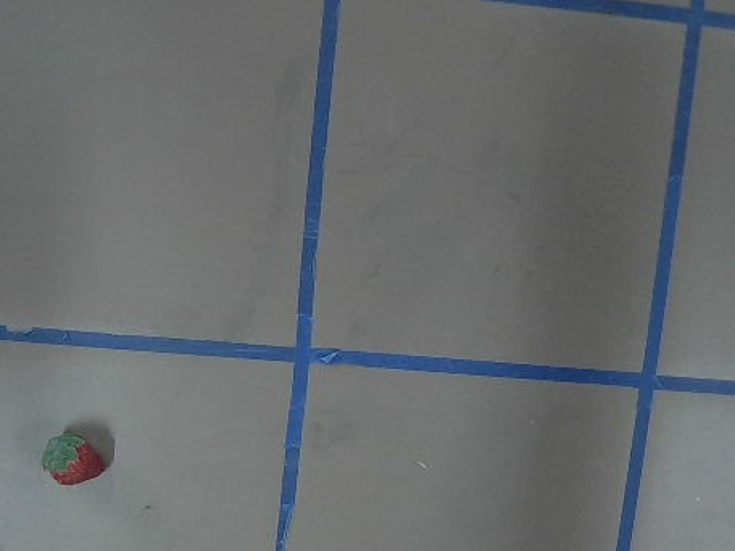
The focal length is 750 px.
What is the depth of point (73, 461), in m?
0.461
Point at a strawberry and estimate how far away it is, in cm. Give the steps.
Location: (73, 459)
Edge pixels: (51, 440), (89, 478)
Size in pixels = √((89 − 51)² + (478 − 440)²) = 54 px
Real size ≈ 3.4 cm
Depth = focal length × real size ÷ size in pixels = 750 × 3.4 ÷ 54 = 47.2 cm
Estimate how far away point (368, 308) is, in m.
0.491
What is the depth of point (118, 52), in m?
0.461
